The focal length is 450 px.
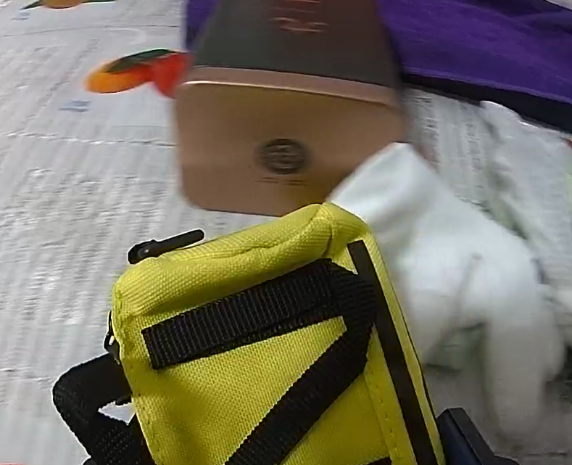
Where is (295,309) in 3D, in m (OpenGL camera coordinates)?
(0.002, -0.018, -0.105)

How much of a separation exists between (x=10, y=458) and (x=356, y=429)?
4.46 inches

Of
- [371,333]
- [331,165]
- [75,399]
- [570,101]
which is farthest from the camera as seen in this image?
[570,101]

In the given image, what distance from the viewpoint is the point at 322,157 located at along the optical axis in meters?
0.160

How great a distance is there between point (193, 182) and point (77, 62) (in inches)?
6.28

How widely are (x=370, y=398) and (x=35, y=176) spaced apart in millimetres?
181

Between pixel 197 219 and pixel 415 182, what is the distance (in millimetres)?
88

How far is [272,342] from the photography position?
0.336ft

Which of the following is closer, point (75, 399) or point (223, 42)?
point (75, 399)

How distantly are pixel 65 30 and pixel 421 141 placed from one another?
266 millimetres

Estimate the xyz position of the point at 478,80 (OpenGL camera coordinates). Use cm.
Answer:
(11.3, 9.4, -23.9)

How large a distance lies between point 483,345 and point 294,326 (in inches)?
3.17

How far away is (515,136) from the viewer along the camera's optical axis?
18.5cm

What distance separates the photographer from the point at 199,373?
9.9 cm

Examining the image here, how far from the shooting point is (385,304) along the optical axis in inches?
4.25

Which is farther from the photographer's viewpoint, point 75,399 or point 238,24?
point 238,24

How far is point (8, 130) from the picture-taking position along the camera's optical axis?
211 mm

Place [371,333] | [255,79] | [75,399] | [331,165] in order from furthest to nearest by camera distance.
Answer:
[331,165]
[255,79]
[371,333]
[75,399]

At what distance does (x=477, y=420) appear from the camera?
5.38 inches

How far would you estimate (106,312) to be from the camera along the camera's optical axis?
5.90 inches

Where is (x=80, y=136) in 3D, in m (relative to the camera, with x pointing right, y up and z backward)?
(-0.104, 0.052, -0.209)

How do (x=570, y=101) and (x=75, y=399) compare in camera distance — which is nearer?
(x=75, y=399)

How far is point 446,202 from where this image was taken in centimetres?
15.0
